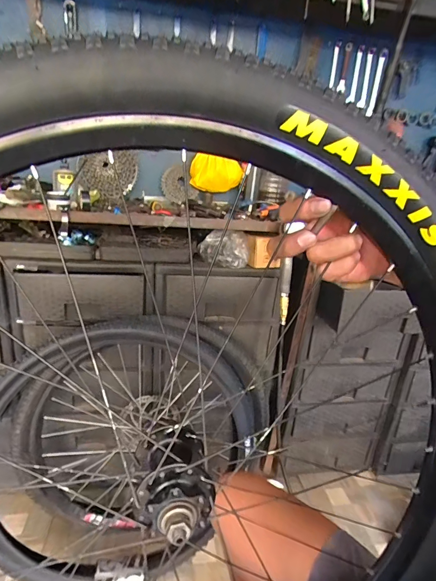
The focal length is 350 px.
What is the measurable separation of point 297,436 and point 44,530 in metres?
0.842

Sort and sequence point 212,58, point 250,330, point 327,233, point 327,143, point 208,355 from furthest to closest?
point 250,330 → point 208,355 → point 327,233 → point 327,143 → point 212,58

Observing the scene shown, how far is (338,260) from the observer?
31.6 cm

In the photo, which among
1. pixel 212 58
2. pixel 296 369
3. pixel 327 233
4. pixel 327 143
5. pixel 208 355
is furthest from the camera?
pixel 296 369

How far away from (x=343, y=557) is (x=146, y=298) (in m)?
0.680

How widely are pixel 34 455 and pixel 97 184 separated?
31.25 inches

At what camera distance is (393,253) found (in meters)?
0.322

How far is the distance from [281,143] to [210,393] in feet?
2.963

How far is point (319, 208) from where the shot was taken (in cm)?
29.9

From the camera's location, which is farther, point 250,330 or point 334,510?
point 334,510

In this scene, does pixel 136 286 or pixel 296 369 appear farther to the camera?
pixel 296 369

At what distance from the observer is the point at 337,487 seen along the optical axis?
1.249 m

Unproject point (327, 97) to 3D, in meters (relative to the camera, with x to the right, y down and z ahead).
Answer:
(0.079, -0.140, 0.257)

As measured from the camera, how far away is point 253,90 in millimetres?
250

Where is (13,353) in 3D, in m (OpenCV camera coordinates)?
(-0.549, 0.171, 0.953)

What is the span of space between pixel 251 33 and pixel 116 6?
384 millimetres

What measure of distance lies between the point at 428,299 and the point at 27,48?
36.7cm

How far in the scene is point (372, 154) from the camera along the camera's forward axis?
27.4 cm

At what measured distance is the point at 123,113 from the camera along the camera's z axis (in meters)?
0.243

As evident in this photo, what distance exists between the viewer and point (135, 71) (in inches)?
9.19

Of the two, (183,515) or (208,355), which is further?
(208,355)

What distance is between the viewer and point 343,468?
132.3 cm

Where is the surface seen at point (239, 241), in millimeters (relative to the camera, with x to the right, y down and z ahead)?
(58, -135, 972)
